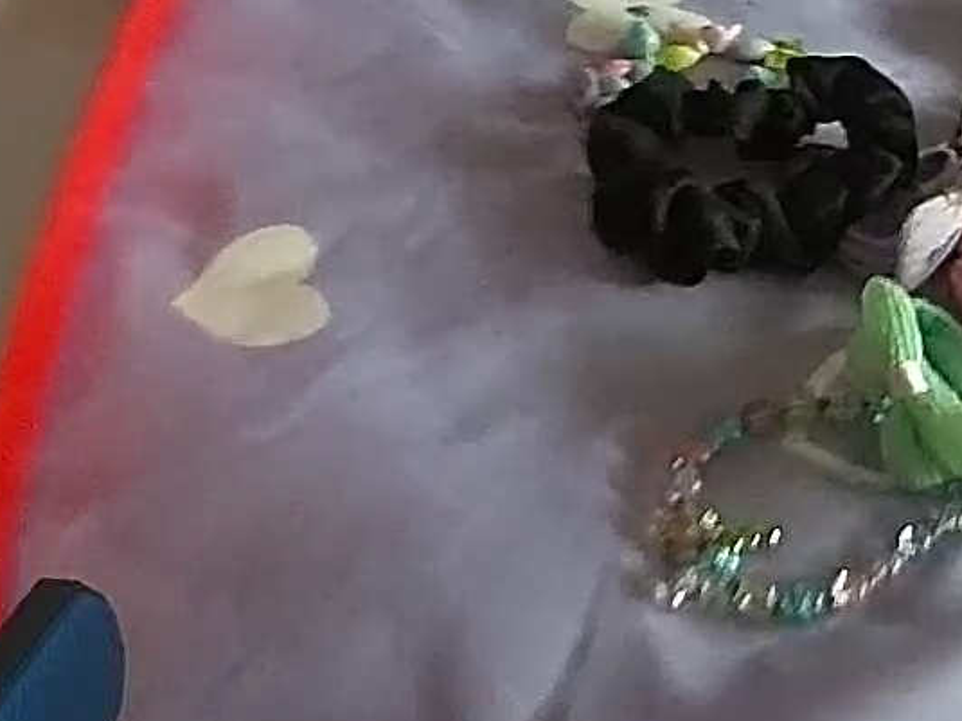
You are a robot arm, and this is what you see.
> Suppose the image is cut in two down the middle and only the left piece is saved. Is the black fabric scrunchie in the saved piece? Answer in JSON.
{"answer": "no"}
> To centre the black fabric scrunchie in a zoomed-in view, which direction should the image itself be dragged, left or right? Answer in JSON.
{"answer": "left"}
